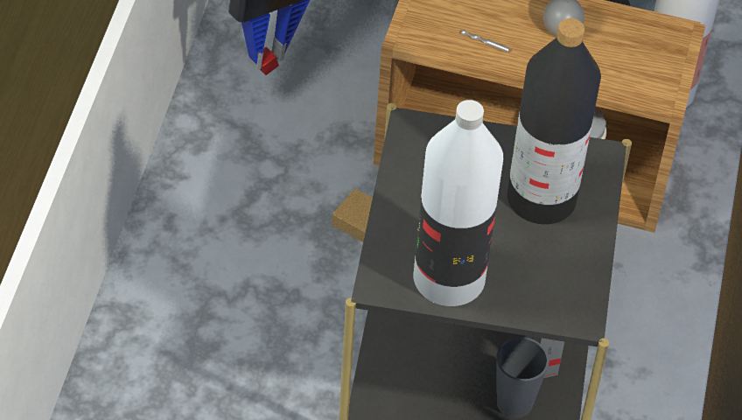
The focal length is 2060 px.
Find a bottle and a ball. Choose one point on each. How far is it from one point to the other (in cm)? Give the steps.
Bottle: pixel (554, 128), depth ≈ 242.7 cm
Ball: pixel (561, 12), depth ≈ 281.0 cm
Offset in the image plane ≈ 17.8 cm
Depth offset = 281.0 - 242.7 = 38.3 cm
Distance = √(offset in the image plane² + depth offset²) = √(17.8² + 38.3²) = 42.2 cm
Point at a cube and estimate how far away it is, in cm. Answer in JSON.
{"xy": [269, 61], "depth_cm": 294.5}
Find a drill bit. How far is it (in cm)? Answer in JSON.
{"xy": [486, 41], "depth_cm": 283.5}
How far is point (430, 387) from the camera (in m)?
2.777
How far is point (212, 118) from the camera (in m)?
3.066
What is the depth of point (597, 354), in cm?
248.2
